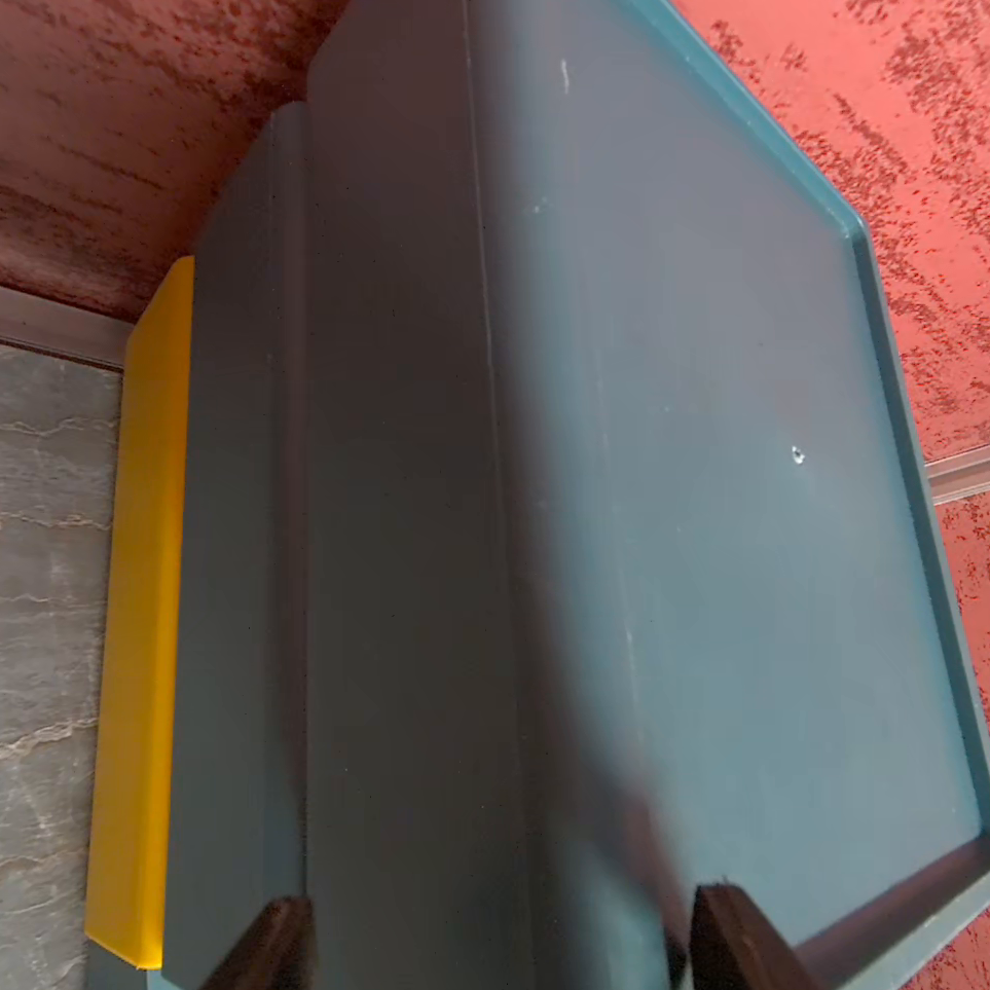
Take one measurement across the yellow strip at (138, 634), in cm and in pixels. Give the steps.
True size ≈ 19.5 cm
Endpoints: (122, 957), (155, 294)
Size in pixels = √((155 - 122)² + (957 - 294)²) = 664 px
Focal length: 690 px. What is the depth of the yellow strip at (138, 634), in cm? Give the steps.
Depth = focal length × true size / size in pixels = 690 × 19.5 / 664 = 20.3 cm
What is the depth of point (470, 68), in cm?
11.9
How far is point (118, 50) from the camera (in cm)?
19.5
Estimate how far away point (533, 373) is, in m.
0.100
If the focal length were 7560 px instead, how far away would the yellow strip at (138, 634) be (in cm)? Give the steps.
Depth = focal length × true size / size in pixels = 7560 × 19.5 / 664 = 222.0 cm
